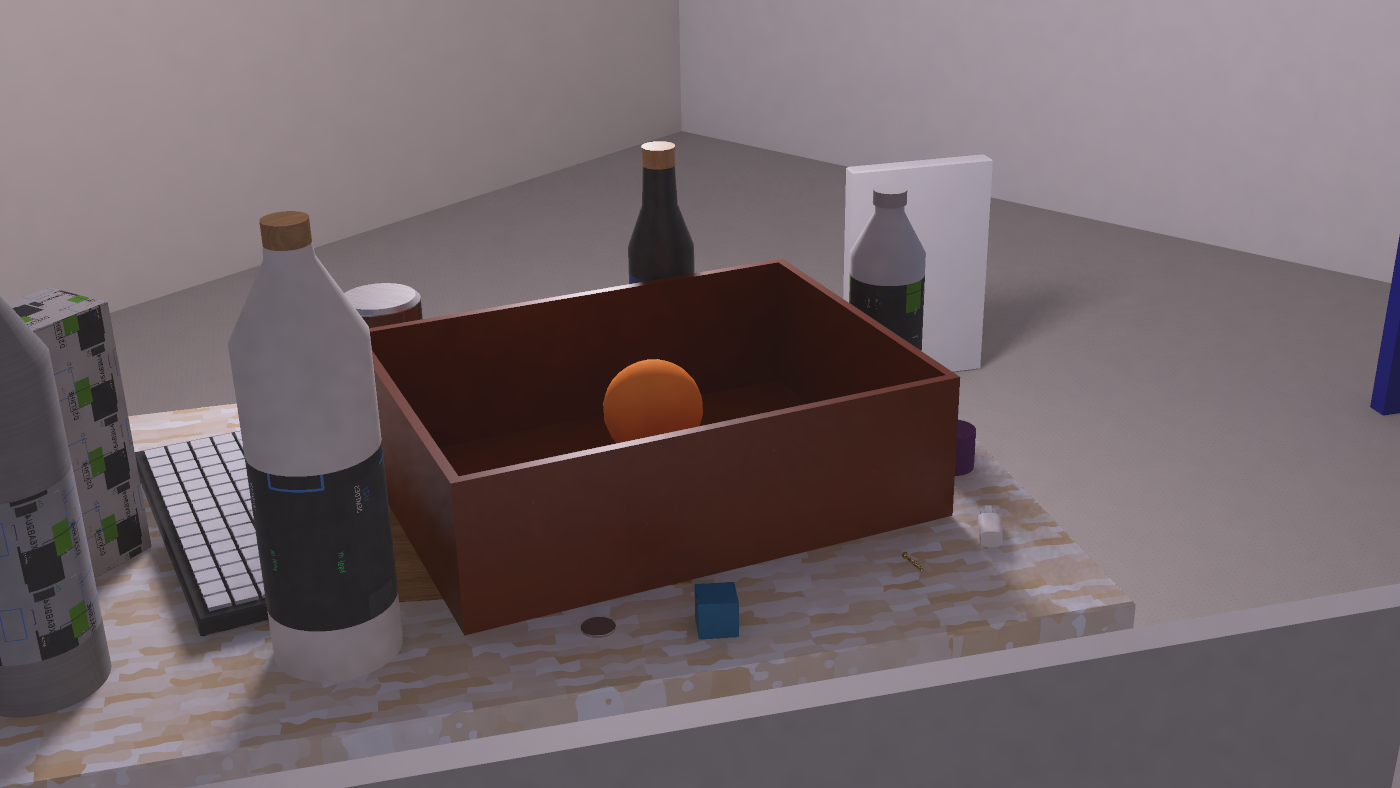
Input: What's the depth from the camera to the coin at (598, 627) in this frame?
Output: about 1.13 m
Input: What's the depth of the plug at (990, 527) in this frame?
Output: about 1.23 m
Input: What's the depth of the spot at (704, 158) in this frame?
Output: about 5.41 m
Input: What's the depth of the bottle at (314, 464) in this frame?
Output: about 1.01 m
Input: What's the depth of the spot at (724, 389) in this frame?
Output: about 1.49 m
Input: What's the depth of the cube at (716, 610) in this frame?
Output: about 1.11 m
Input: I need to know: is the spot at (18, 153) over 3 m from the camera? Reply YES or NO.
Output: YES
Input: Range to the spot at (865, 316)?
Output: about 1.34 m
